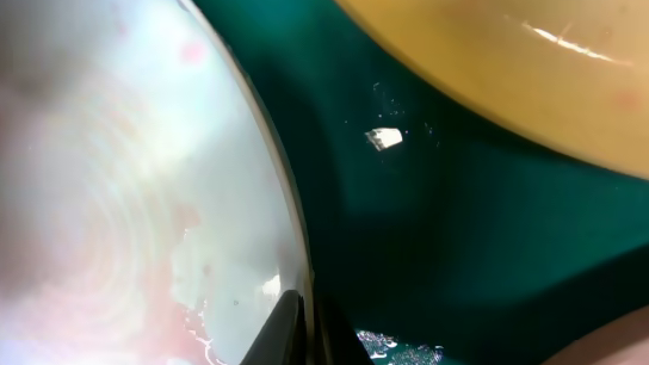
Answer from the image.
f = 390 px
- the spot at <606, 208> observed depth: 8 centimetres
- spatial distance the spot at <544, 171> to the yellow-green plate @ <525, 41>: 3 centimetres
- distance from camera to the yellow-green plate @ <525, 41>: 7 centimetres
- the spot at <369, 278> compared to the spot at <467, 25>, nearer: the spot at <467, 25>
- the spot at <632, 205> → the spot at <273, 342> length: 7 centimetres
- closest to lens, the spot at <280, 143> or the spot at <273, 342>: the spot at <273, 342>
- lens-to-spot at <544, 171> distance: 8 centimetres
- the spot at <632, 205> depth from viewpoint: 8 centimetres
